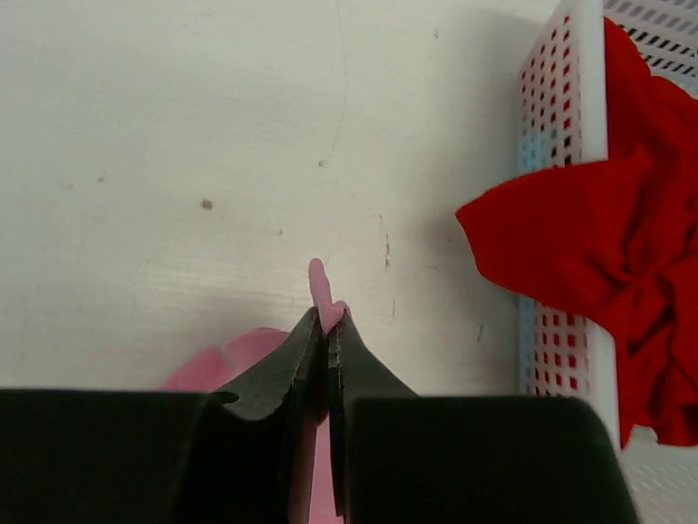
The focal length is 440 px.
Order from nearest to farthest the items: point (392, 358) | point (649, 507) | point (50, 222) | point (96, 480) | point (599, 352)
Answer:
point (96, 480)
point (599, 352)
point (50, 222)
point (392, 358)
point (649, 507)

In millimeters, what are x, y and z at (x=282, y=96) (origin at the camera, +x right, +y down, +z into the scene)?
(-41, -101, 270)

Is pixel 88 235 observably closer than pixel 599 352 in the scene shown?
No

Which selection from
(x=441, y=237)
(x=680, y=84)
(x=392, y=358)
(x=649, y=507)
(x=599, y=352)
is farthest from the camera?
(x=680, y=84)

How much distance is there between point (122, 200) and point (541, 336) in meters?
0.247

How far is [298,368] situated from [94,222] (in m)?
0.190

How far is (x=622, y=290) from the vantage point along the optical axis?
181mm

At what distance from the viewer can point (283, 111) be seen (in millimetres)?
269

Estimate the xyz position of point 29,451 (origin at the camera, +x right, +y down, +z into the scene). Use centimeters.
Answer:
(-2.3, 1.4, 3.1)

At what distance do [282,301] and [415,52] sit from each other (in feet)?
0.635

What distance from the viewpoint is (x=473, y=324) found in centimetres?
28.8

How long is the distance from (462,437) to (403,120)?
28.3 cm

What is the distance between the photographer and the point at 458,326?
0.285 meters

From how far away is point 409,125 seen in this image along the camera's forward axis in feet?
0.963

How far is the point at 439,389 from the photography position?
0.903 ft

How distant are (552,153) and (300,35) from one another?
0.170 m

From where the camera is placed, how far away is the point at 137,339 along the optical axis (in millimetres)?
228

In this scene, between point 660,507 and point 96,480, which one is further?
point 660,507

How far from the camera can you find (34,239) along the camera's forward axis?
0.221m

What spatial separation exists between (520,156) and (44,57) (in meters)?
0.293

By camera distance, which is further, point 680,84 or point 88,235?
point 680,84

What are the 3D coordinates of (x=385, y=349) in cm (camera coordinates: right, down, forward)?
(2.2, 5.4, 26.8)

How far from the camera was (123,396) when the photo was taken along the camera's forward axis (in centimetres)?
3.4
